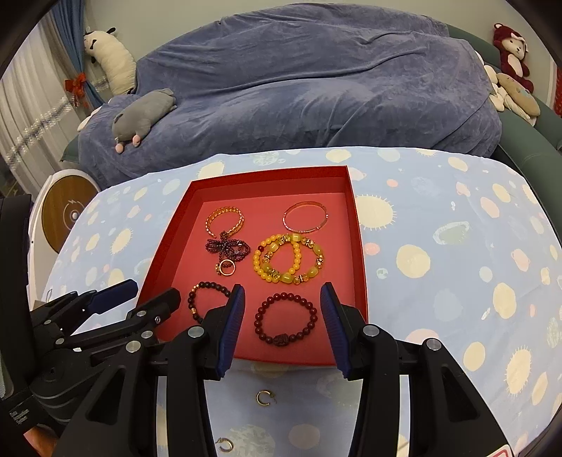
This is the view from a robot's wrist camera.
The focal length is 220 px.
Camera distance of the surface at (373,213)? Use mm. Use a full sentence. The surface at (373,213) is at a depth of 281 mm.
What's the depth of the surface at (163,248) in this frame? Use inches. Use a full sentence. The distance from the camera to the surface at (163,248) is 10.0 in.
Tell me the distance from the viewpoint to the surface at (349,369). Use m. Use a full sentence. The camera is separated from the surface at (349,369) by 0.064 m.
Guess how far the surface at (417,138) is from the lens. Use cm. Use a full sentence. Looking through the camera, the surface at (417,138) is about 67.6 cm away.
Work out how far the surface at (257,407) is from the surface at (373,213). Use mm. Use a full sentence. The surface at (257,407) and the surface at (373,213) sit about 274 mm from each other.
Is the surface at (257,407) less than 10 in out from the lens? yes
